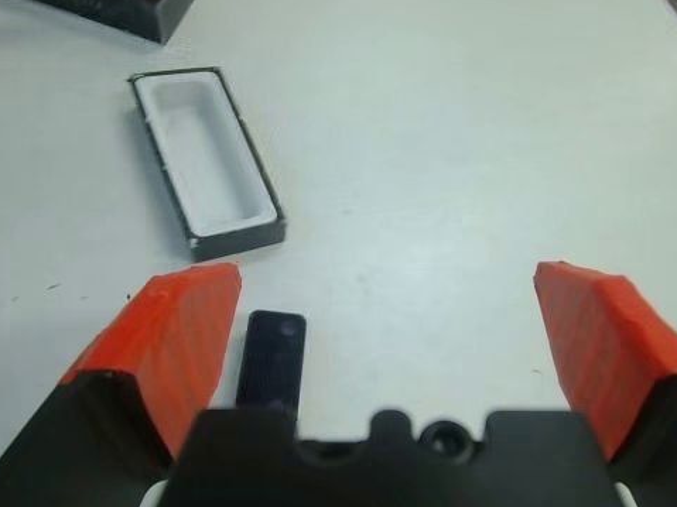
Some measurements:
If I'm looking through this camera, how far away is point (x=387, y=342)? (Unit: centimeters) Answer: 23.1
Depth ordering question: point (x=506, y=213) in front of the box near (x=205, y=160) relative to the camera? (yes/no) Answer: No.
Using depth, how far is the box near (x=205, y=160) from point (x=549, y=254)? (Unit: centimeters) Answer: 22.9
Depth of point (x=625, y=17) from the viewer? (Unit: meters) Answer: 0.460
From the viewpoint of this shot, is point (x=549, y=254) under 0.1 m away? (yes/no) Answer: No.
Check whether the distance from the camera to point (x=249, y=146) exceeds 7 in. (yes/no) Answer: Yes.
